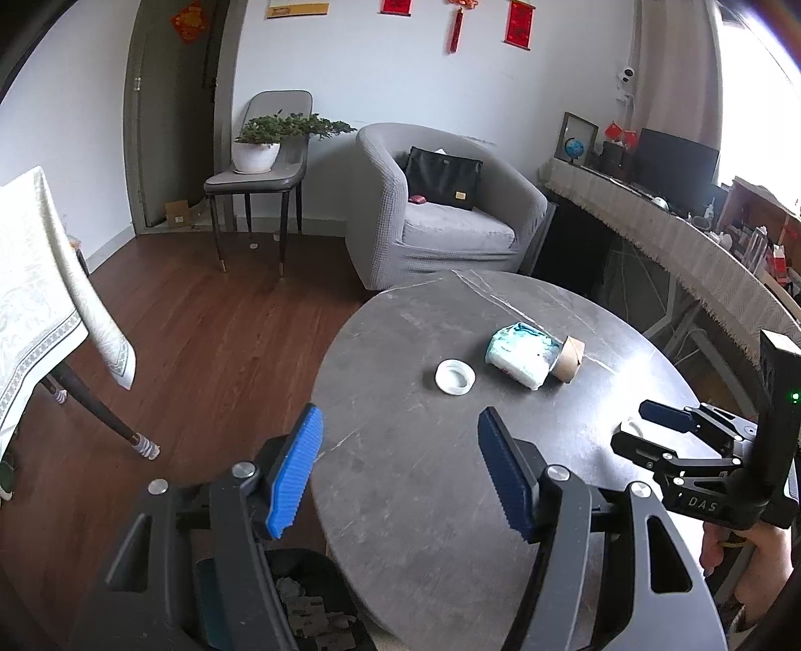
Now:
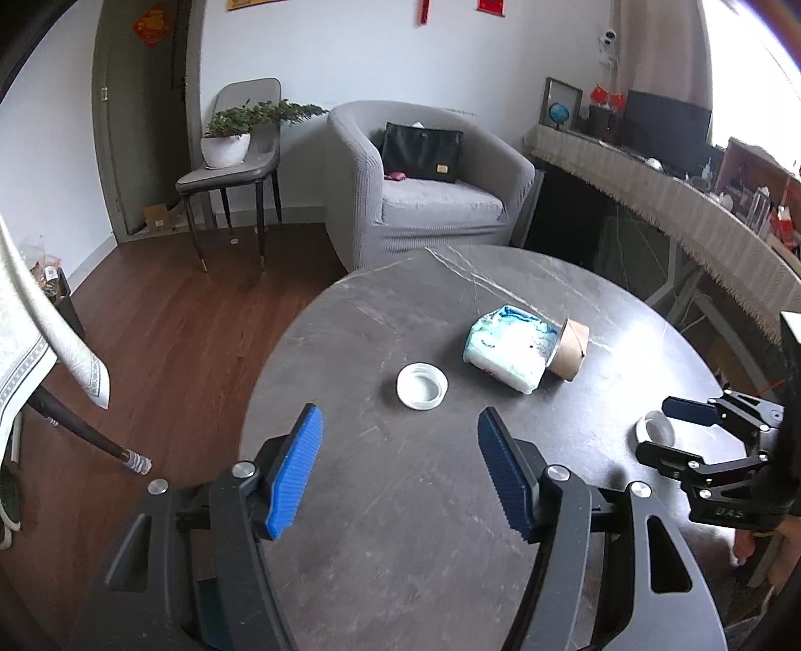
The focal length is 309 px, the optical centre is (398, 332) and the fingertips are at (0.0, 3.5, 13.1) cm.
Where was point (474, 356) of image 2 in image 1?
[495, 357]
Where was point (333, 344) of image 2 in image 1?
[382, 340]
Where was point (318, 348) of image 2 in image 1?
[371, 342]
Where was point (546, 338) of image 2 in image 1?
[550, 349]
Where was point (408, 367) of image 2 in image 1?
[444, 362]
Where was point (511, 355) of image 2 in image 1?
[523, 360]
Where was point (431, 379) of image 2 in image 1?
[461, 373]
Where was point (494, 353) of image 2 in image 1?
[510, 356]
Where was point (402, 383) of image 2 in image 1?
[439, 374]
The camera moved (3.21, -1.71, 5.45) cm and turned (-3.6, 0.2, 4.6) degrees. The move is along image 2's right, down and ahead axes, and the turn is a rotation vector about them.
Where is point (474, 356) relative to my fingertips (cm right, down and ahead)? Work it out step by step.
In image 1: (495, 357)
Lens distortion: small
Corrected for the turn = (495, 357) rotated by (3.6, -0.2, -4.6) degrees = (495, 330)
Shift in y = 330 - 356 = -26 px
Pixels from centre = 330 - 332 = -2 px
Depth = (focal length × move down - pixels from centre × move ahead) / shift = (309 × (-1.71) - (-2) × 5.45) / (-26) = (-528.39 - (-10.9)) / (-26) = -517.49 / (-26) = 19.9 cm
Right of the camera = (x - centre x) × depth / focal length = (474 - 398) × 19.9 / 309 = 4.9 cm
Down from the camera = (y - centre y) × depth / focal length = (356 - 332) × 19.9 / 309 = 1.5 cm
Offset = (right, down, depth) - fingertips = (4.9, 1.5, 19.9) - (0.0, 3.5, 13.1) = (4.9, -2.0, 6.8) cm
Would the fingertips close on that exact spot? no
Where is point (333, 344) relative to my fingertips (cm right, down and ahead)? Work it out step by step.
In image 1: (382, 340)
Lens distortion: small
Corrected for the turn = (382, 340) rotated by (3.6, -0.2, -4.6) degrees = (381, 322)
Shift in x = 381 - 333 = 48 px
Pixels from centre = 381 - 398 = -17 px
Depth = (focal length × move right - pixels from centre × move ahead) / shift = (309 × 3.21 - (-17) × 5.45) / 48 = (991.89 - (-92.65)) / 48 = 1084.54 / 48 = 22.6 cm
Right of the camera = (x - centre x) × depth / focal length = (333 - 398) × 22.6 / 309 = -4.8 cm
Down from the camera = (y - centre y) × depth / focal length = (344 - 332) × 22.6 / 309 = 0.9 cm
Offset = (right, down, depth) - fingertips = (-4.8, 0.9, 22.6) - (0.0, 3.5, 13.1) = (-4.8, -2.6, 9.5) cm
Would the fingertips close on that exact spot? no
